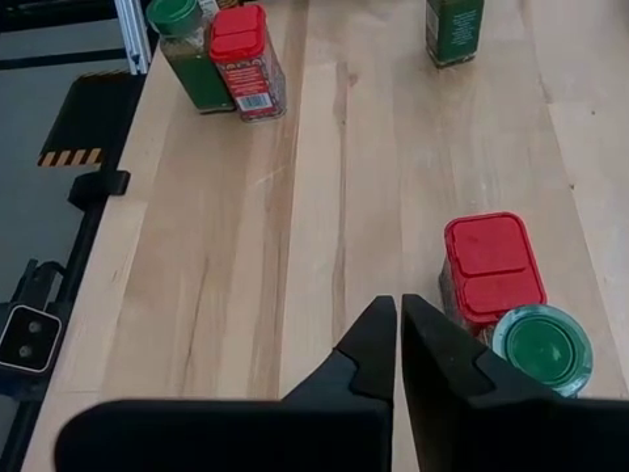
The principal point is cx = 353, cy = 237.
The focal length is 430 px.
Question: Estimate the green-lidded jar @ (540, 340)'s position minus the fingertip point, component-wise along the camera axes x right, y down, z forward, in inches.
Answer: (3.0, 1.1, 3.4)

